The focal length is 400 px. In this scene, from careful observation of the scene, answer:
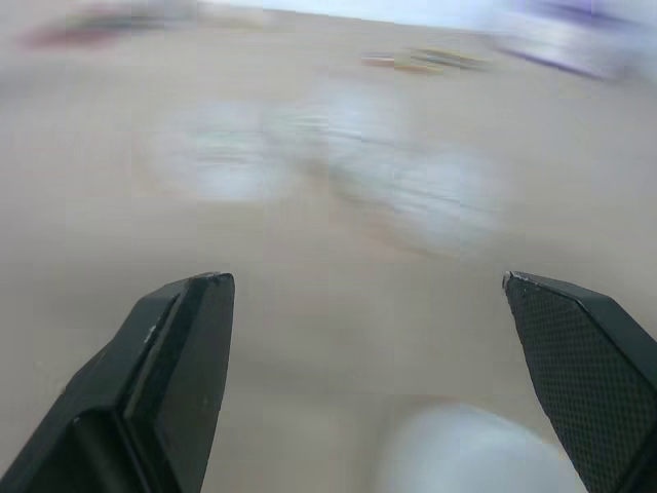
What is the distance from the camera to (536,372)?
0.286ft

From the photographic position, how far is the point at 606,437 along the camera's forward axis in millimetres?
65

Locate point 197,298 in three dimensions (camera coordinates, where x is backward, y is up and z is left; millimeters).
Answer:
(-75, -9, 24)

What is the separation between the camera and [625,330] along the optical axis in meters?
0.07

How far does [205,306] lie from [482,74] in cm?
51.3

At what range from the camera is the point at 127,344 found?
0.203ft

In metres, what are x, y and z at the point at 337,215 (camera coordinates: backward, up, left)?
(-0.246, 0.020, -0.005)

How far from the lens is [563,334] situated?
77 millimetres

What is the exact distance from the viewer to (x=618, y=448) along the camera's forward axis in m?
0.06

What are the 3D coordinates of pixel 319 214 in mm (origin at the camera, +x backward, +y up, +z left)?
(-246, 21, 6)

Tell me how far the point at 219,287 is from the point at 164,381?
30 mm

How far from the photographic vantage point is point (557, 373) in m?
0.08

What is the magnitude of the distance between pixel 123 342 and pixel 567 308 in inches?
3.09

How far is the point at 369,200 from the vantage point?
0.838ft

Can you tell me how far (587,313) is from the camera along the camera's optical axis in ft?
0.23
